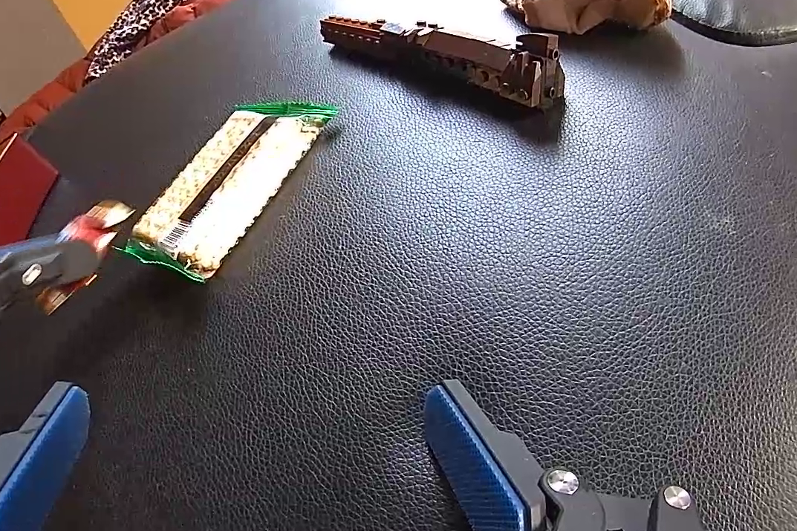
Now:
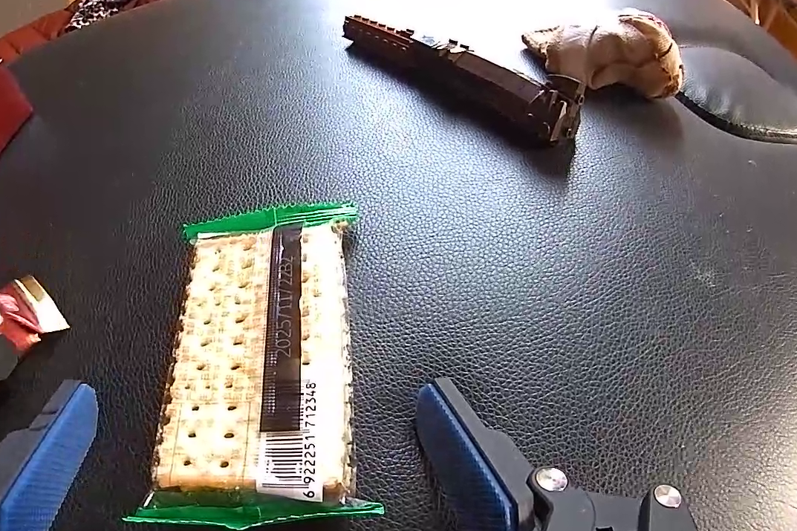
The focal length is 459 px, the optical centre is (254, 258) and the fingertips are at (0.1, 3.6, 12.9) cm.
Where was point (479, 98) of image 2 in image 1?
[458, 76]
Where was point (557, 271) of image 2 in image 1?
[550, 251]
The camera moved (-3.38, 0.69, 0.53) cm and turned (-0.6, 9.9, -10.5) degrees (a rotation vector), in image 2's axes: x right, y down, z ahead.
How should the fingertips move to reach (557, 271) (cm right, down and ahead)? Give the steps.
Same point in image 1: (550, 251)
Lens distortion: too large to triangulate
Depth ≈ 13.2 cm
Right of the camera ≈ 10.4 cm
Down from the camera ≈ 0.5 cm
From the fingertips = (right, down, depth) - fingertips = (10.4, 0.5, 13.2) - (0.1, 3.6, 12.9) = (10.3, -3.1, 0.3) cm
Is that point where the fingertips would close? no
